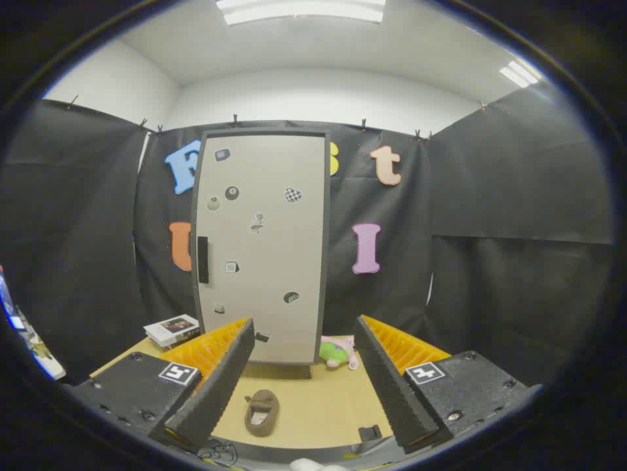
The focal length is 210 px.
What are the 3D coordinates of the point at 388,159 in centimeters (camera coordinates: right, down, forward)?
(48.8, -55.0, 120.4)

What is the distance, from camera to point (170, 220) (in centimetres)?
104.7

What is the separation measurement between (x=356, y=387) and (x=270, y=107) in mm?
1838

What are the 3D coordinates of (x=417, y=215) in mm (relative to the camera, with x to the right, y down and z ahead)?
(648, -142, 1187)

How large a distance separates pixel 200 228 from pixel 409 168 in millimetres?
1254

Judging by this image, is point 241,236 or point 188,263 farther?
point 188,263

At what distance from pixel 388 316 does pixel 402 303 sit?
0.14m

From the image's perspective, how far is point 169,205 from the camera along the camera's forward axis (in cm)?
104.9

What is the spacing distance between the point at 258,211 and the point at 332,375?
72.9cm

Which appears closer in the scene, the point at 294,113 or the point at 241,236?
the point at 241,236

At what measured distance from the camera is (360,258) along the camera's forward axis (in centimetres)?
120.4

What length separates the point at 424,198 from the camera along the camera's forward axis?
1176 millimetres

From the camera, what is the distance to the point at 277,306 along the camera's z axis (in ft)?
1.63

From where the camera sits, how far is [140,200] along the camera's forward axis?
0.98 m

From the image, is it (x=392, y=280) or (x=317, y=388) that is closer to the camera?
(x=317, y=388)

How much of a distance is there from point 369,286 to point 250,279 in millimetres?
910

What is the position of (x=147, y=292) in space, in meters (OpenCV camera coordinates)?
(-1.044, 0.413, 0.977)

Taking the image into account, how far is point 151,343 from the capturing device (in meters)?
0.62

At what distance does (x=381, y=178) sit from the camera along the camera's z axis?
1202 mm

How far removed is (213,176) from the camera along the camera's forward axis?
47.5cm

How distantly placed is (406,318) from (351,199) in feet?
3.12
